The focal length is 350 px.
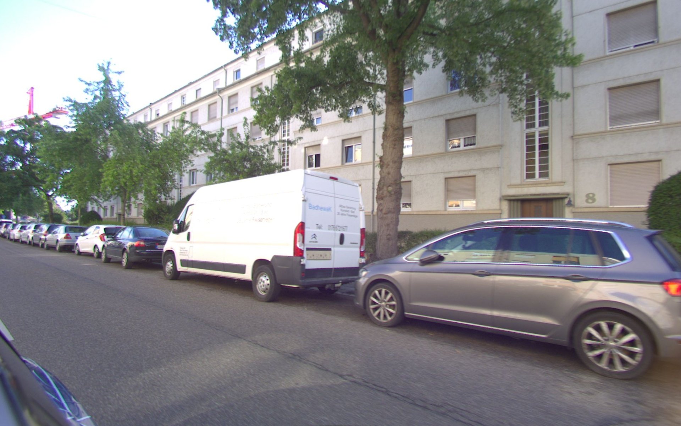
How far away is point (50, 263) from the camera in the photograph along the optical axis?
42.0ft

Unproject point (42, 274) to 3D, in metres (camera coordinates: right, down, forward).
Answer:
(-8.18, 1.71, 9.88)

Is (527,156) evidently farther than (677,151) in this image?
Yes

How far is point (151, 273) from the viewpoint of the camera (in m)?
10.8

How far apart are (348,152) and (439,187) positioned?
24.2 feet

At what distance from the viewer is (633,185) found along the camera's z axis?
1363 centimetres

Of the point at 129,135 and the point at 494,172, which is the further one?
the point at 129,135

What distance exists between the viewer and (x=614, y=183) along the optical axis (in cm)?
1400

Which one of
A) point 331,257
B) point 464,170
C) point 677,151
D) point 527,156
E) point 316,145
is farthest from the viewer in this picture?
point 316,145

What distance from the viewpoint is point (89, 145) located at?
24.9 metres

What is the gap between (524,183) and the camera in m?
16.3

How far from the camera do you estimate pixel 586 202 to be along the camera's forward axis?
1444cm

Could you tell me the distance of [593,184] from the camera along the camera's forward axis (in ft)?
47.0

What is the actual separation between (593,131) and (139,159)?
2546 centimetres

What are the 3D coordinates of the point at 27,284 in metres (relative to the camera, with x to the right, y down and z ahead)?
(-7.29, 1.66, 8.38)

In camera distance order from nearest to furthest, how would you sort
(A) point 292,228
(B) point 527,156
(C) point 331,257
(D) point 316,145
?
(A) point 292,228 → (C) point 331,257 → (B) point 527,156 → (D) point 316,145

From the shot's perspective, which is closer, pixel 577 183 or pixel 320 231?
pixel 320 231

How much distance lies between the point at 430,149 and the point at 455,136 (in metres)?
1.41

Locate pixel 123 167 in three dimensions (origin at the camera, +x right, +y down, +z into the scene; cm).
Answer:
(-1414, -288, 2362)

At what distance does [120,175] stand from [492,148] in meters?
22.3

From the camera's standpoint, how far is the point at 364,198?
7.71 metres

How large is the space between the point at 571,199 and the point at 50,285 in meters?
17.9

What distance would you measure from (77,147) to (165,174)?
19.6 feet
